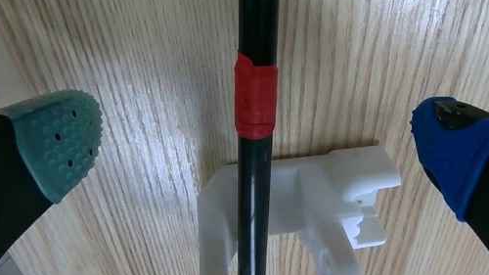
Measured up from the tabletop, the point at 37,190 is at two inches.
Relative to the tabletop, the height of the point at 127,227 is zero inches.
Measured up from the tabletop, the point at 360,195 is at one inch.
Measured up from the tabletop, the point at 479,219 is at three inches.
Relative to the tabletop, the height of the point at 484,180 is three inches.
